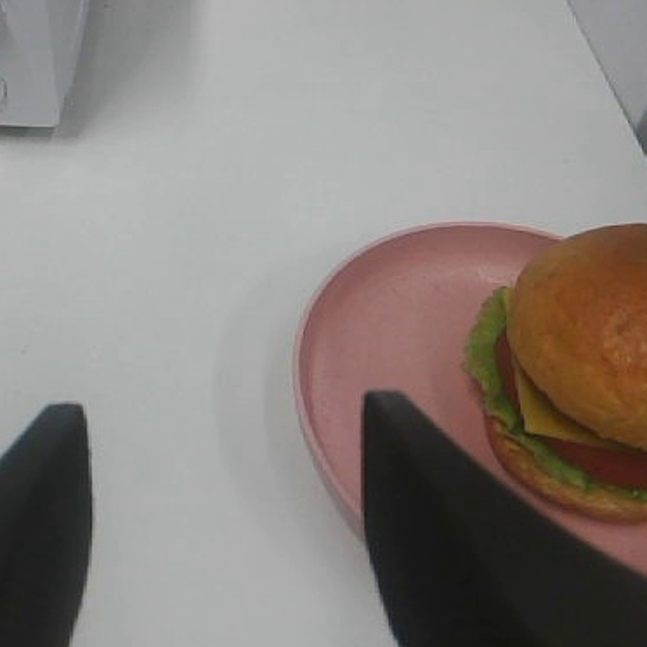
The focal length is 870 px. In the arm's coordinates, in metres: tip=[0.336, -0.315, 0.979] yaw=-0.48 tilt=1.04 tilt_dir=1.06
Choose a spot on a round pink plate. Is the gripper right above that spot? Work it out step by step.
Round pink plate: at (389, 351)
Where the gripper would land: below the image
Offset right in the image ~ 0.104 m
Offset up in the image ~ 0.166 m
Image right, in the arm's axes = (cos(yaw), sin(yaw)) = (cos(-0.48), sin(-0.48)) = (0.887, -0.462)
Image up, in the arm's axes = (-sin(yaw), cos(yaw)) = (0.462, 0.887)
Move = offset right * image right + offset up * image up = 0.104 * (0.887, -0.462) + 0.166 * (0.462, 0.887) = (0.169, 0.099) m
Goal = tip + move = (0.336, -0.315) + (0.169, 0.099) = (0.505, -0.216) m
Distance to move = sqrt(0.169**2 + 0.099**2) = 0.196 m
Lined up (within 0.02 m)? 0.196 >= 0.02, so no
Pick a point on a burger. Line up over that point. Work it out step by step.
Burger: at (621, 358)
Where the gripper would land: below the image
Offset right in the image ~ 0.162 m
Offset up in the image ~ 0.111 m
Image right, in the arm's axes = (cos(yaw), sin(yaw)) = (cos(-0.48), sin(-0.48)) = (0.887, -0.462)
Image up, in the arm's axes = (-sin(yaw), cos(yaw)) = (0.462, 0.887)
Move = offset right * image right + offset up * image up = 0.162 * (0.887, -0.462) + 0.111 * (0.462, 0.887) = (0.195, 0.024) m
Goal = tip + move = (0.336, -0.315) + (0.195, 0.024) = (0.531, -0.291) m
Distance to move = sqrt(0.195**2 + 0.024**2) = 0.196 m
Lined up before the move (within 0.02 m)? 0.196 >= 0.02, so no
